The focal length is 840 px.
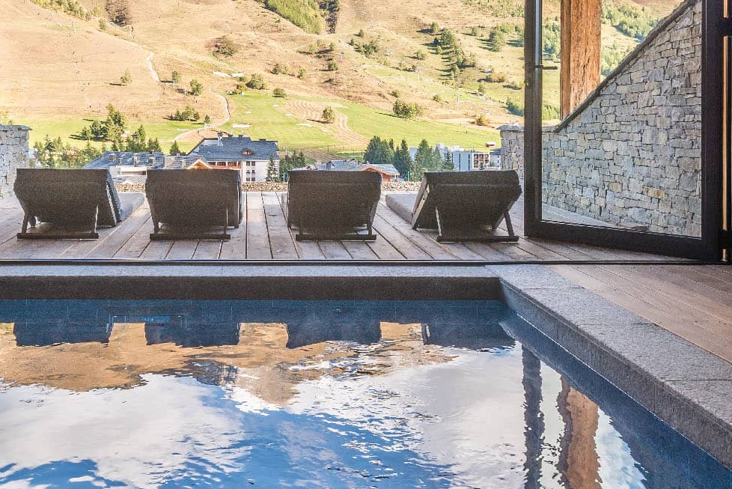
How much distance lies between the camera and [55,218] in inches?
225

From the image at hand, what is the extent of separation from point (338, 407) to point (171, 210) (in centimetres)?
290

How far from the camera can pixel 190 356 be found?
3621mm

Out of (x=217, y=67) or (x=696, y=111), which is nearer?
(x=696, y=111)

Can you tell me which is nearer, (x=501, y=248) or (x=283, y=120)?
(x=501, y=248)

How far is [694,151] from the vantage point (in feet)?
17.2

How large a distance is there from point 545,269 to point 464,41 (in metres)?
18.0

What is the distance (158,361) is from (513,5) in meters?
3.76

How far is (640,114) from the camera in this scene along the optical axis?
226 inches

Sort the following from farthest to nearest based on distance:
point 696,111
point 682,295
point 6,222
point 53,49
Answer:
point 53,49 → point 6,222 → point 696,111 → point 682,295

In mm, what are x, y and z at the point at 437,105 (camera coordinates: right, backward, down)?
(1865, -22860, -3798)

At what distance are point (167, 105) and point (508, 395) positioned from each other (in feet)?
60.3

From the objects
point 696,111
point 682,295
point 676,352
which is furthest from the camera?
point 696,111

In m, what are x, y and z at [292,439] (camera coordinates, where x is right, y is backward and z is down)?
(-0.25, -2.81, 0.62)

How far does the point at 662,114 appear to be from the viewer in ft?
18.3

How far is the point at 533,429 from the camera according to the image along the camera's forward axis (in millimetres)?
3022

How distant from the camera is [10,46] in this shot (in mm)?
19439

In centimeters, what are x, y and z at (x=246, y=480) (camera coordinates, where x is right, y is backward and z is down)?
(-36, -252, 68)

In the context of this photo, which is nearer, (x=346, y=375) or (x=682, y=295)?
(x=346, y=375)

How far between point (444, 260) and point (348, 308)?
800 mm

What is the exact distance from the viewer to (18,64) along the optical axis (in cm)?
1941

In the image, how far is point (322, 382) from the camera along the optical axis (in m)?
3.36

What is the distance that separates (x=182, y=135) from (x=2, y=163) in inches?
456
